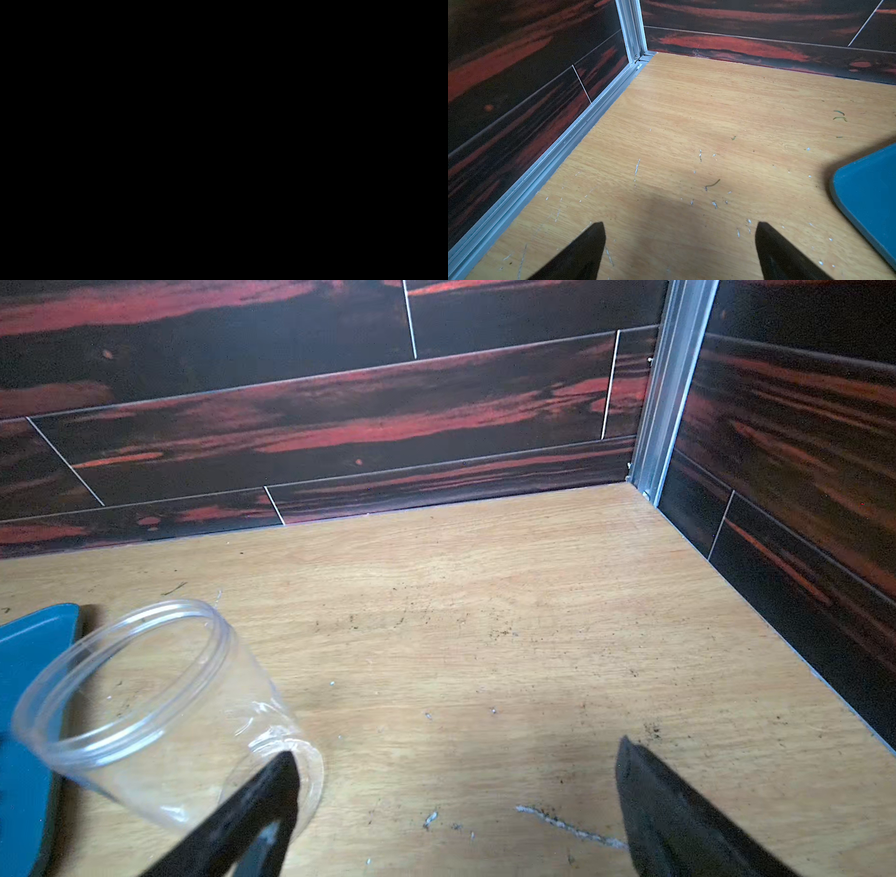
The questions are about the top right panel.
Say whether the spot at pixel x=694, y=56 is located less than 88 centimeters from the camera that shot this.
Yes.
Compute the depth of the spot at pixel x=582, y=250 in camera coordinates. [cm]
It's 7.3 centimeters away.
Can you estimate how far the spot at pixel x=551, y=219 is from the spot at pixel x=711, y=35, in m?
0.423 meters
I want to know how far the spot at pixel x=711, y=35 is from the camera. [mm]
362 millimeters from the camera.
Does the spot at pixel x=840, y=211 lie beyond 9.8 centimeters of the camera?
Yes.
